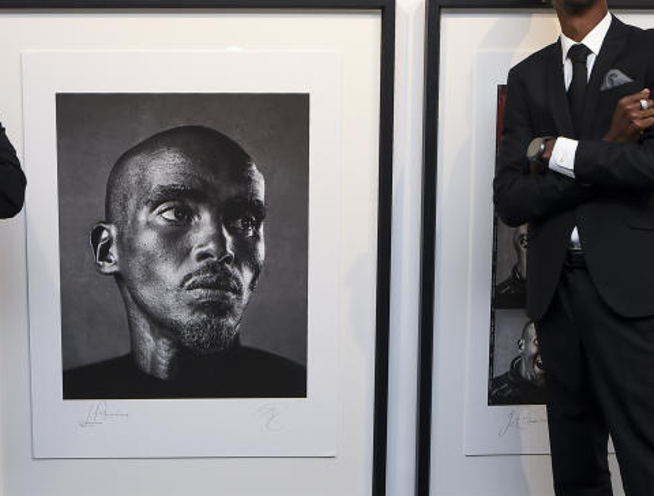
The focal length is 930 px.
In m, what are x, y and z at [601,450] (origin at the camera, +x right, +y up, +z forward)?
(0.79, -0.59, 2.74)

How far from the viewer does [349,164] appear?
3001mm

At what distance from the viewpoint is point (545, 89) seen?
8.59 feet

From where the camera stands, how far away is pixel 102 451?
2919 millimetres

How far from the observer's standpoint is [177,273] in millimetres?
2941

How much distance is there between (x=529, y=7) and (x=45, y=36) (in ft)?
4.86

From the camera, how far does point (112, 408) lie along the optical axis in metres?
2.92

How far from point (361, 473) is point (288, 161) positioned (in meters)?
1.04

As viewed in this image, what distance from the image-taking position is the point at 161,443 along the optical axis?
2.94 metres

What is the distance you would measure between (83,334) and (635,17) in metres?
1.98

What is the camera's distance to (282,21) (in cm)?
294

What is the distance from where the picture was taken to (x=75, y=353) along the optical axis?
290cm

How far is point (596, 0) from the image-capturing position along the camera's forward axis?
8.59 ft

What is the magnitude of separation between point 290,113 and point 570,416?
124 cm

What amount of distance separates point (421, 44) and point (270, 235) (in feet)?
2.49

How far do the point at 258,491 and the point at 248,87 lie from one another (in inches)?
50.8

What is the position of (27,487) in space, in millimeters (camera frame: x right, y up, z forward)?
(-965, -770, 2888)

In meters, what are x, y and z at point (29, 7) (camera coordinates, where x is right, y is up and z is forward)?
(-0.90, 0.72, 2.81)
